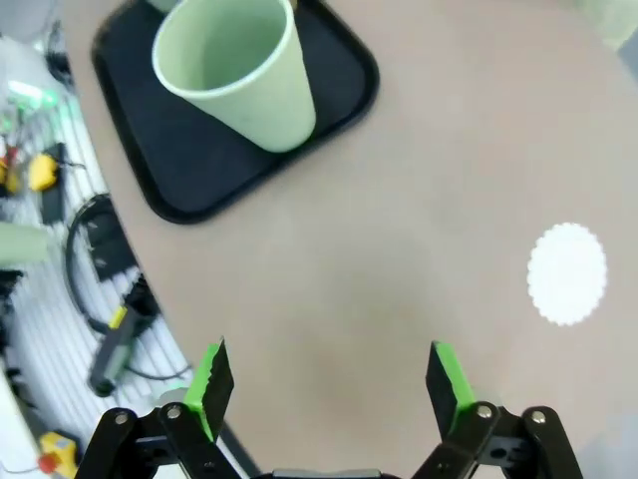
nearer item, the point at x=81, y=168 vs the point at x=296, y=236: the point at x=296, y=236
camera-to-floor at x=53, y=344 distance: 54cm
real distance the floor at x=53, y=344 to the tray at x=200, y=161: 51cm
